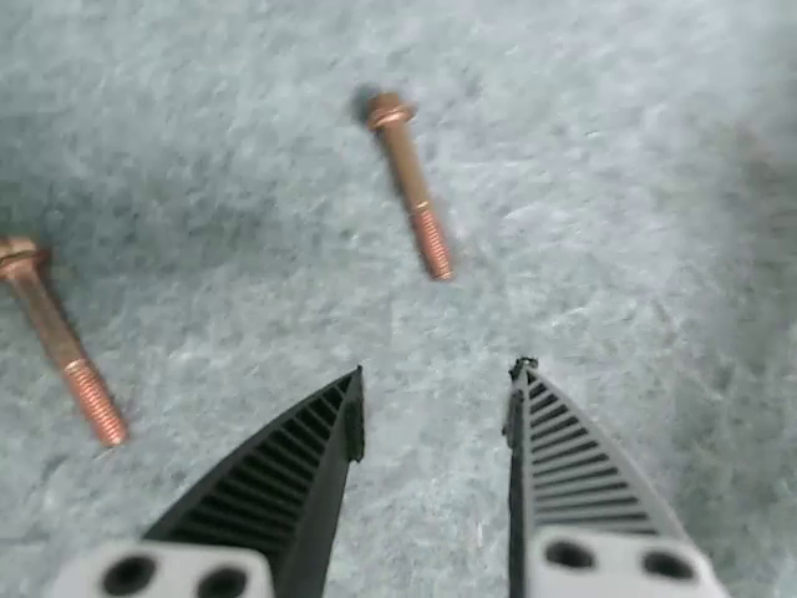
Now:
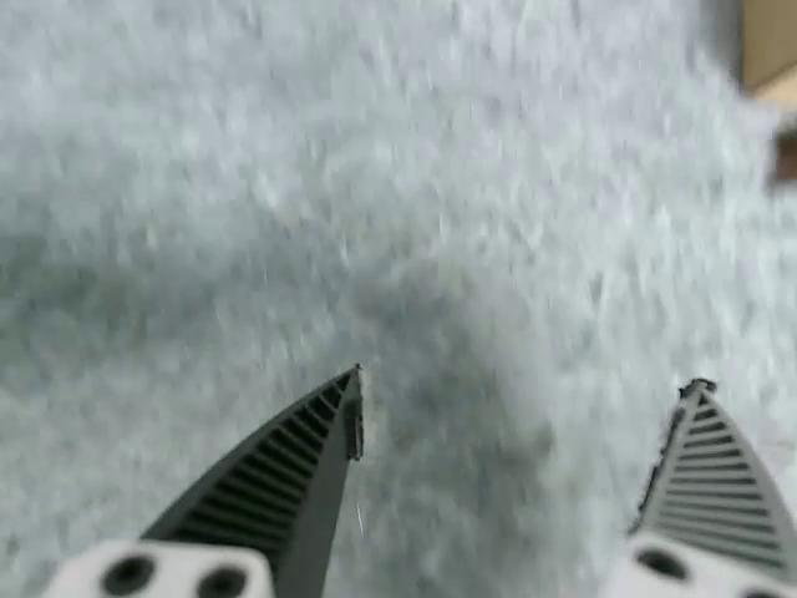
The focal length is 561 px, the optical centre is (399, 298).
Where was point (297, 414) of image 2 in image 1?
on the gripper
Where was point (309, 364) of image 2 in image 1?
[460, 377]
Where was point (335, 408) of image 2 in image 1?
on the gripper
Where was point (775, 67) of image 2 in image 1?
out of view
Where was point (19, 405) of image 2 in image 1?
[207, 352]
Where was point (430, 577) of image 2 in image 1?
out of view
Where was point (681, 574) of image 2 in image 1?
on the gripper
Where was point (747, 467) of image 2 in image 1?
on the gripper
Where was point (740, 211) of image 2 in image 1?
out of view
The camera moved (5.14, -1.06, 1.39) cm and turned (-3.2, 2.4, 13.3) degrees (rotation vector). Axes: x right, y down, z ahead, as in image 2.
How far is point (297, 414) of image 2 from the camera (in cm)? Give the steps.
Match in image 1: it moves with the camera, so can't triangulate
Depth ≈ 11.4 cm
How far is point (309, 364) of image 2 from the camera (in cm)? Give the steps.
Match in image 1: (460, 377)
Lens distortion: small
Without the rotation = (460, 377) rotated by (3.2, -2.4, -13.3) degrees = (449, 332)
Disparity in x = 449 − 309 = 140 px
Pixels from centre = 449 − 399 = 50 px
Depth = (focal length × move right − pixels from centre × move ahead) ÷ disparity = (561 × 5.14 − 50 × 1.39) ÷ 140 = (2883.54 − 69.5) ÷ 140 = 2814.04 ÷ 140 = 20.1 cm
